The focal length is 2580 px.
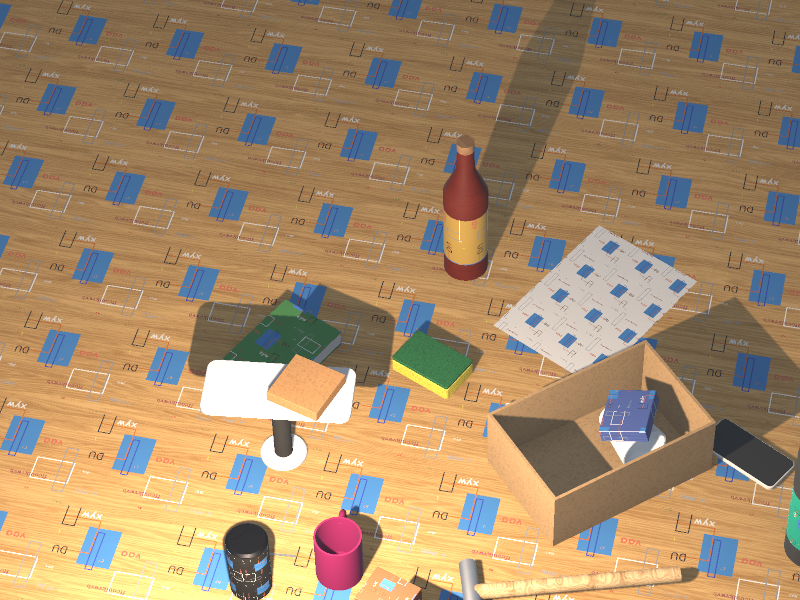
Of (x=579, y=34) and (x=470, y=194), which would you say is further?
(x=579, y=34)

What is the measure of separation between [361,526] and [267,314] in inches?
18.84

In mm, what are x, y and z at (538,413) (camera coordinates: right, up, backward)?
(223, -183, -4154)

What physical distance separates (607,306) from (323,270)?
0.494 metres

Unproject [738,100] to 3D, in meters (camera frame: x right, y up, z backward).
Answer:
(0.619, 0.365, -4.713)

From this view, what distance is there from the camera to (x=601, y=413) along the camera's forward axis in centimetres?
416.2

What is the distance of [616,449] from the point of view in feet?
13.555

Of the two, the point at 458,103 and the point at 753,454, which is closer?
the point at 753,454

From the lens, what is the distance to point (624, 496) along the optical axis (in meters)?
4.072

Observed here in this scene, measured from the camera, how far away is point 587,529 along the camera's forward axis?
4081 millimetres

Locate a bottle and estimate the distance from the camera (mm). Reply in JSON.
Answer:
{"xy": [465, 216], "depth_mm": 4313}

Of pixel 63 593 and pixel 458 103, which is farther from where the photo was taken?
pixel 458 103

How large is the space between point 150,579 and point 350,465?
380mm

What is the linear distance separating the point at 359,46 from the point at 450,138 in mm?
298

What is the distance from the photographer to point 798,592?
3993mm

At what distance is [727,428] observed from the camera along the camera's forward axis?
4.199m

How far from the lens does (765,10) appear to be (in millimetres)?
4871

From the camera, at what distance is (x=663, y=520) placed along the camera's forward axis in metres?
4.090

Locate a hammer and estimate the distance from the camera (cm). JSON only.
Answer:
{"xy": [560, 583], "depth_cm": 398.5}
